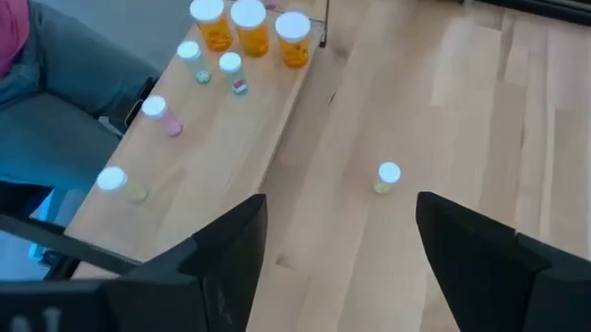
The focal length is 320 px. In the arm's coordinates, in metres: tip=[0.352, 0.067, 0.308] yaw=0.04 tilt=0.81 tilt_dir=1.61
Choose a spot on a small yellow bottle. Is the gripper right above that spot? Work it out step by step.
Small yellow bottle: pixel (112, 180)
Spot straight below the gripper: (325, 277)
Offset right in the picture ≈ -0.225 m
Offset up in the picture ≈ 0.085 m
Picture right, in the arm's axes = (cos(yaw), sin(yaw)) = (cos(0.04), sin(0.04)) = (0.999, 0.040)
Picture up, in the arm's axes = (-sin(yaw), cos(yaw)) = (-0.040, 0.999)
Move = offset right × picture right + offset up × picture up = -0.225 × (0.999, 0.040) + 0.085 × (-0.040, 0.999) = (-0.228, 0.076) m
New position = tip + move = (0.352, 0.067) + (-0.228, 0.076) = (0.124, 0.143) m
Length of the move = √((-0.228)² + 0.076²) = 0.240 m
Lined up (within 0.02 m)? 0.240 ≥ 0.02, so no
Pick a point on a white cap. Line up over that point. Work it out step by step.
White cap: pixel (249, 8)
Spot straight below the gripper: (325, 277)
Offset right in the picture ≈ -0.102 m
Offset up in the picture ≈ 0.321 m
Picture right, in the arm's axes = (cos(yaw), sin(yaw)) = (cos(0.04), sin(0.04)) = (0.999, 0.040)
Picture up, in the arm's axes = (-sin(yaw), cos(yaw)) = (-0.040, 0.999)
Move = offset right × picture right + offset up × picture up = -0.102 × (0.999, 0.040) + 0.321 × (-0.040, 0.999) = (-0.115, 0.317) m
New position = tip + move = (0.352, 0.067) + (-0.115, 0.317) = (0.237, 0.384) m
Length of the move = √((-0.115)² + 0.317²) = 0.337 m
Lined up to begin with (within 0.02 m)? 0.337 ≥ 0.02, so no
